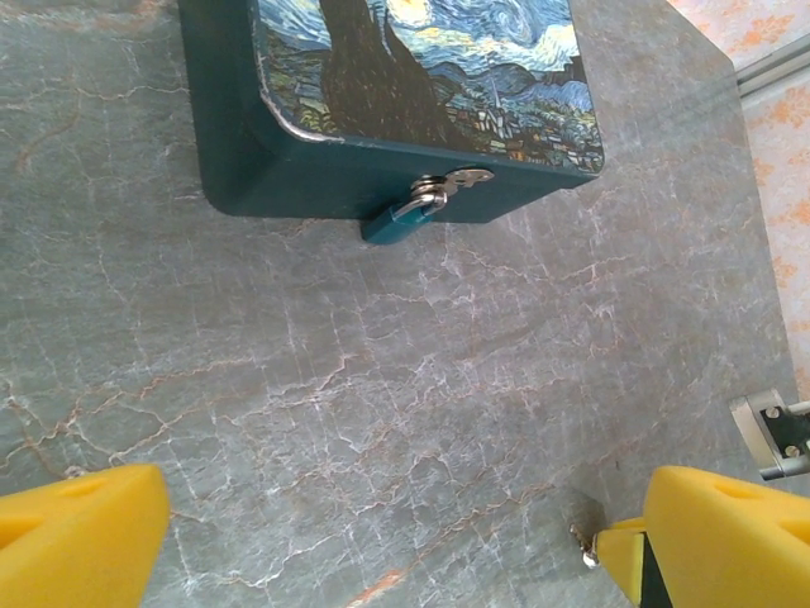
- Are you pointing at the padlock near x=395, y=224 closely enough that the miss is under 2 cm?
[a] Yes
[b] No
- [a] Yes
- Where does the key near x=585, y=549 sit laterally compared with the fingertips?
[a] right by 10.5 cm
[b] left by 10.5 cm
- [a] right by 10.5 cm
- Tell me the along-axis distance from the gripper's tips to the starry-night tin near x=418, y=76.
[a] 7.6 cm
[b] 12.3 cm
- [b] 12.3 cm
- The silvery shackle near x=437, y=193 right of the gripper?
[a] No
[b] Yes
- [b] Yes
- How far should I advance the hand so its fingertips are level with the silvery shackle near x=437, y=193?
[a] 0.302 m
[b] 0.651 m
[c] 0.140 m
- [c] 0.140 m
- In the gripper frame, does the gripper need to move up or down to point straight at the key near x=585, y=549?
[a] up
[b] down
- [b] down
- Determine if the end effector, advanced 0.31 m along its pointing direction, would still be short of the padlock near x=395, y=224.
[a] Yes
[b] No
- [b] No
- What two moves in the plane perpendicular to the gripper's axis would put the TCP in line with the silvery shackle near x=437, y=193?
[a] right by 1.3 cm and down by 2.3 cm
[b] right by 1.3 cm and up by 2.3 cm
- [b] right by 1.3 cm and up by 2.3 cm
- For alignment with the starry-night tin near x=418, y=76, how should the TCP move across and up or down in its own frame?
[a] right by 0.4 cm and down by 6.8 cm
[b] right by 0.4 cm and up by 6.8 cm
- [b] right by 0.4 cm and up by 6.8 cm
